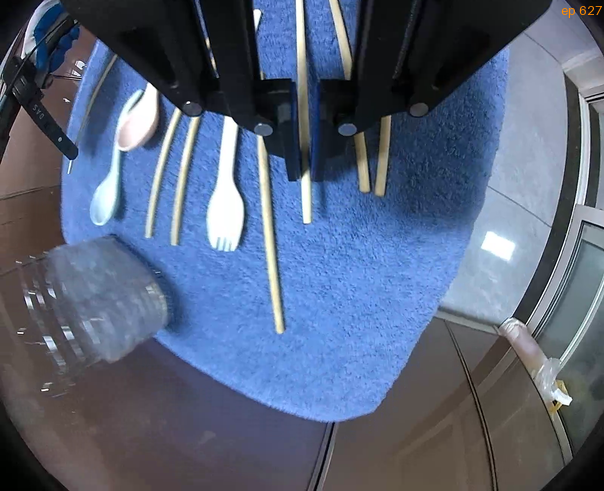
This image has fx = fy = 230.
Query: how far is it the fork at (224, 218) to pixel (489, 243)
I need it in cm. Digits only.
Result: 67.5
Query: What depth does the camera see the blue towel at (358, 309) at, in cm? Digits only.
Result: 15.0
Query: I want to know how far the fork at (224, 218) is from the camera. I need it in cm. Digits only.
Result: 15.1
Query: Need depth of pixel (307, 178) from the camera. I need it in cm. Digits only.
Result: 12.8
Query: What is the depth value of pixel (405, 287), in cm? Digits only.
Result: 13.8
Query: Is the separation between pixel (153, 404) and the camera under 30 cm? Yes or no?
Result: Yes
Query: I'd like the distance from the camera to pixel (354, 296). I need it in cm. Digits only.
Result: 14.9
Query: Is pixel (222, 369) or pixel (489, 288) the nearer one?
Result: pixel (222, 369)
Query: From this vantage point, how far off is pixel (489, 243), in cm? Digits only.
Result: 50.2
